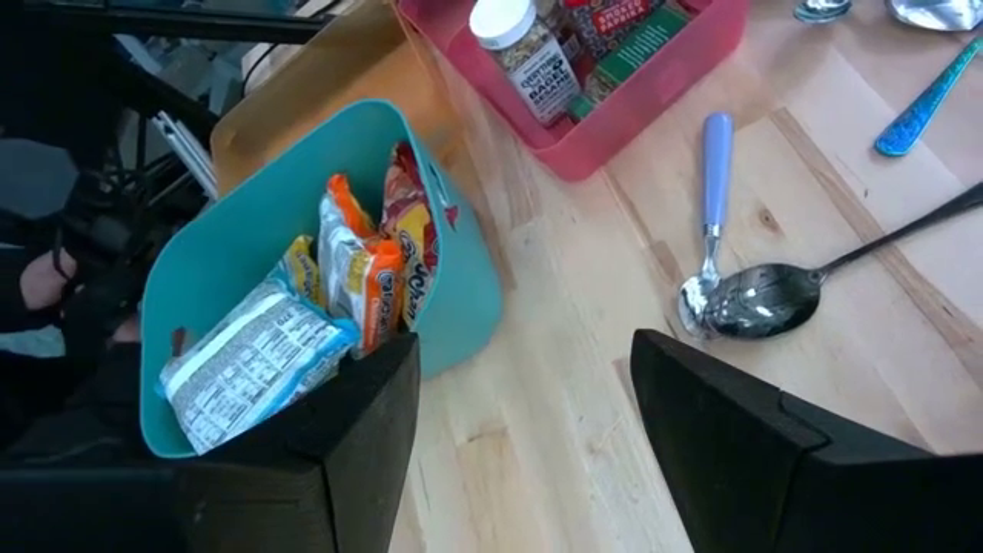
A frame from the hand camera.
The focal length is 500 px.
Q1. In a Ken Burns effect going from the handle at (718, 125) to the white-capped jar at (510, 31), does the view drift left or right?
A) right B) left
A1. B

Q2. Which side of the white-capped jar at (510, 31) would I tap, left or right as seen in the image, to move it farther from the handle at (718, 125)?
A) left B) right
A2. B

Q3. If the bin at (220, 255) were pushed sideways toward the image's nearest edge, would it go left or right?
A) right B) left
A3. B

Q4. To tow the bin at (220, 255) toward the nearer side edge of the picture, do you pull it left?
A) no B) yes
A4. B

